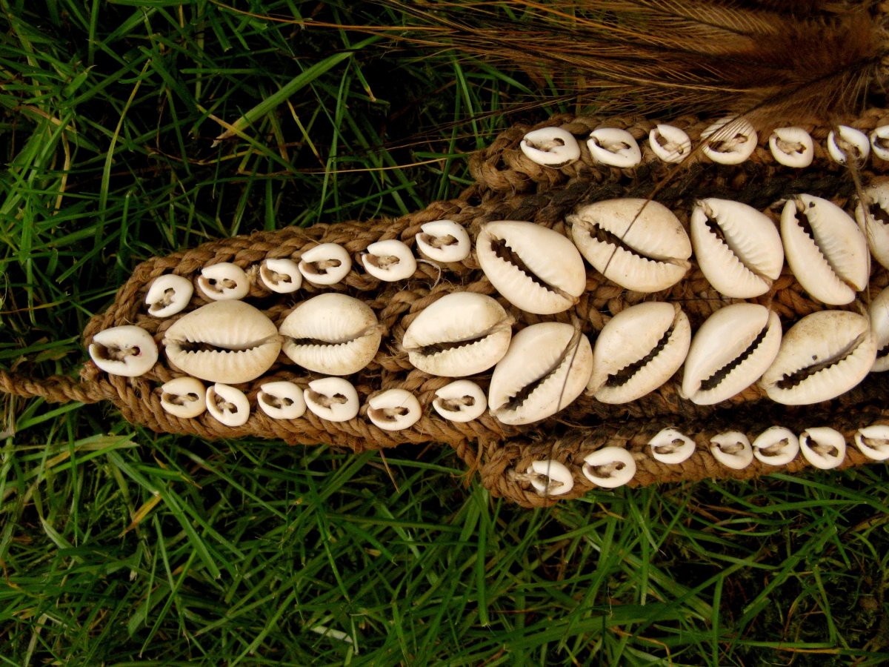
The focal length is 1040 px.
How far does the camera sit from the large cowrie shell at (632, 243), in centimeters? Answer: 21.5 centimeters
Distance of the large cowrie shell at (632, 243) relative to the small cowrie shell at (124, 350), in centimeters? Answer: 11.3 centimeters
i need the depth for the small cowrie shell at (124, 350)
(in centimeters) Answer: 22.9 centimeters
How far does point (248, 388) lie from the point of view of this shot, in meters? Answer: 0.230 meters
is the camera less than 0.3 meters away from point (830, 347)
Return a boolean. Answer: True
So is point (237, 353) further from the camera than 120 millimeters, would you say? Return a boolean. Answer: True
